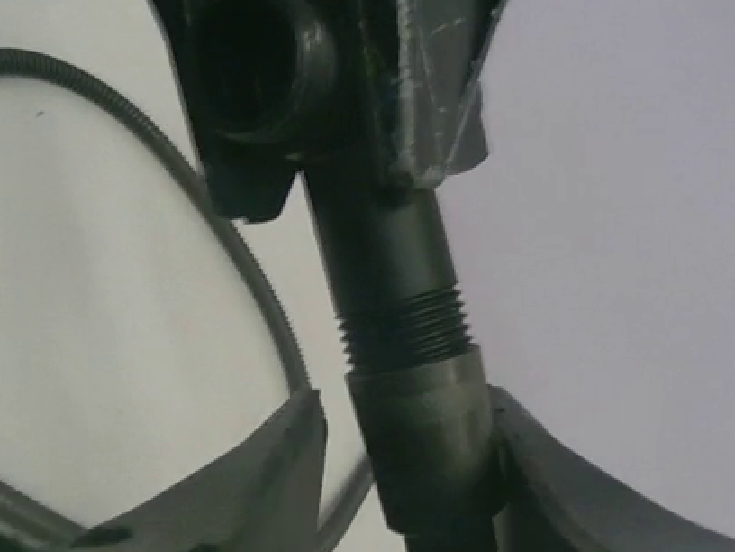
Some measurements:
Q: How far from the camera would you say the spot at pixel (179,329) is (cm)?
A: Maybe 41.5 cm.
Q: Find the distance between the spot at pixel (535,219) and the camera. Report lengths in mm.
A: It's about 699 mm away.
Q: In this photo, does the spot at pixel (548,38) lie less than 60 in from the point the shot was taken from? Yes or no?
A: yes
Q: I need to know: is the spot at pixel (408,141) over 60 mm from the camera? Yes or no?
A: yes
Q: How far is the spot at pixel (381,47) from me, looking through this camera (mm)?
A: Around 95 mm.
